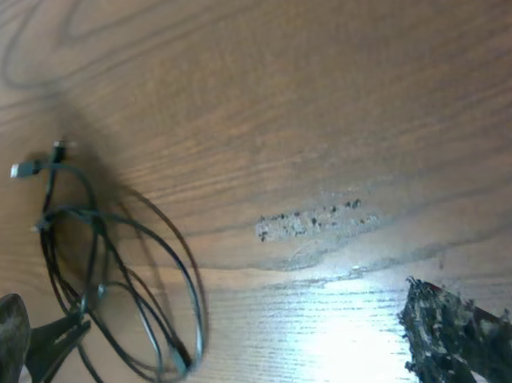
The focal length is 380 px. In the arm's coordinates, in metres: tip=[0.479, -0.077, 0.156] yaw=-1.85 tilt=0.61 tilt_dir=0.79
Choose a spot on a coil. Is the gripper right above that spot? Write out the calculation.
Coil: at (185, 290)
Spot straight below the gripper: (345, 212)
Offset right in the picture ≈ -0.127 m
Offset up in the picture ≈ -0.083 m
Picture right, in the arm's axes = (cos(yaw), sin(yaw)) = (cos(-1.85), sin(-1.85)) = (-0.276, -0.961)
Picture up, in the arm's axes = (-sin(yaw), cos(yaw)) = (0.961, -0.276)
Move = offset right · picture right + offset up · picture up = -0.127 · (-0.276, -0.961) + (-0.083) · (0.961, -0.276) = (-0.045, 0.145) m
Target = tip + move = (0.479, -0.077) + (-0.045, 0.145) = (0.434, 0.068) m
Distance to move = √((-0.045)² + 0.145²) = 0.152 m
Lined up (within 0.02 m)? 0.152 ≥ 0.02, so no
